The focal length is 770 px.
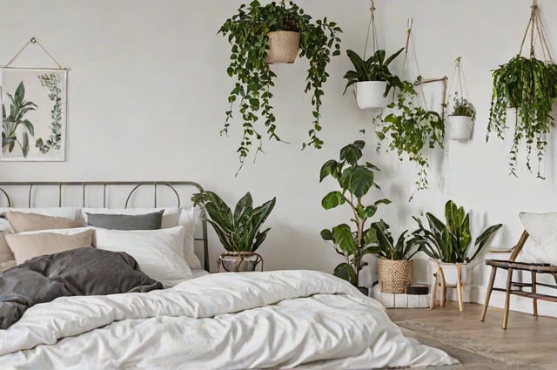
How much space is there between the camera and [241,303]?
3658 millimetres

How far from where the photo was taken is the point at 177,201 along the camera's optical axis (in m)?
6.21

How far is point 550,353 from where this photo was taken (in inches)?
165

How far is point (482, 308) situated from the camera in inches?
223

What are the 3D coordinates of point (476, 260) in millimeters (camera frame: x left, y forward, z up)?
(-1533, 5941, -586)

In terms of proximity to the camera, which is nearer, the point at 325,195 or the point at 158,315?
the point at 158,315

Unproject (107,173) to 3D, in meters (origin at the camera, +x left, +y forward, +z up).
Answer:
(1.35, 6.05, 0.09)

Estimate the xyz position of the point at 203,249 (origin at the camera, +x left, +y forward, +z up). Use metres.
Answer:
(0.62, 6.29, -0.53)

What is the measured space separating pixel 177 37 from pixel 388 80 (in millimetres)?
1790

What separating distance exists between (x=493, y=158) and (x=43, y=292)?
11.7 ft

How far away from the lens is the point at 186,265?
199 inches

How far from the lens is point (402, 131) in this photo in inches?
242

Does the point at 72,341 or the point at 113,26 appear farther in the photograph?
the point at 113,26

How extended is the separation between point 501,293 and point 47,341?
3669 millimetres

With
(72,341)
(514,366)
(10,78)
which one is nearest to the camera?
(72,341)

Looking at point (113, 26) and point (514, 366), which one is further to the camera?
point (113, 26)

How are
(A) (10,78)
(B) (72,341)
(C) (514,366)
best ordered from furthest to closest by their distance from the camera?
(A) (10,78) > (C) (514,366) > (B) (72,341)

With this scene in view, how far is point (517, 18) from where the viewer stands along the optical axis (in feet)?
18.4

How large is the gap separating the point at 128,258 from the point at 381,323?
1.50 metres

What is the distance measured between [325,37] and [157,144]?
1595 mm

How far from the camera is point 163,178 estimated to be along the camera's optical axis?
244 inches

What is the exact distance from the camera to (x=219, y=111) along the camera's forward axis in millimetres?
6344

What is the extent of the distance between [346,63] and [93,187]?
2.43 meters
